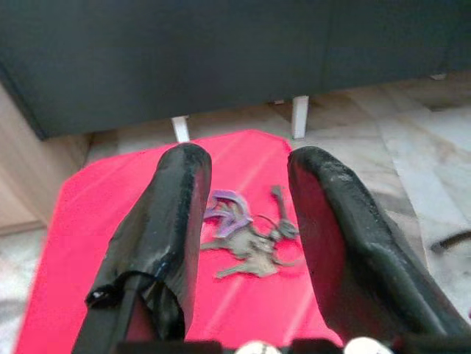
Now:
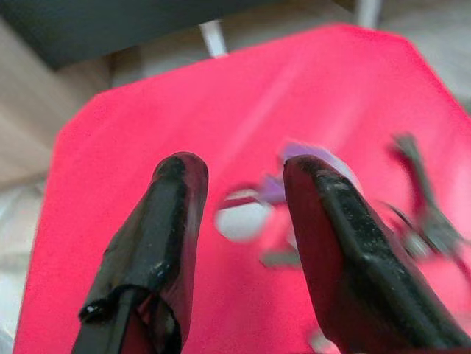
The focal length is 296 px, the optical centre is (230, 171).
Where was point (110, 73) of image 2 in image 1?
[87, 148]
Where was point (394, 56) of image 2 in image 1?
[278, 147]
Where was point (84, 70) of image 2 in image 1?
[67, 143]
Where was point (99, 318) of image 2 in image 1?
on the gripper
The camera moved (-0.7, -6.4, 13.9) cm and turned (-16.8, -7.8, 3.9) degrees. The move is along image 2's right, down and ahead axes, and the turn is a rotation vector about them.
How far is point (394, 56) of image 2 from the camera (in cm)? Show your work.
Match in image 1: (278, 147)
Lens distortion: small
With the camera's turn undone = (278, 147) rotated by (16.8, 7.8, -3.9) degrees = (321, 47)
Shift in x = 321 − 394 = -73 px
Pixels from centre = 321 − 230 = 91 px
Depth = (focal length × move right − pixels from centre × move ahead) / shift = (296 × (-0.7) − 91 × 13.9) / (-73) = (-207.2 − 1264.9) / (-73) = -1472.1 / (-73) = 20.2 cm
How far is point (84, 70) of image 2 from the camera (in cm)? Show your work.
Match in image 1: (67, 143)
Lens distortion: small
With the camera's turn undone = (67, 143) rotated by (16.8, 7.8, -3.9) degrees = (103, 65)
Shift in x = 103 − 84 = 19 px
Pixels from centre = 103 − 230 = -127 px
Depth = (focal length × move right − pixels from centre × move ahead) / shift = (296 × (-0.7) − (-127) × 13.9) / 19 = (-207.2 − (-1765.3)) / 19 = 1558.1 / 19 = 82.0 cm
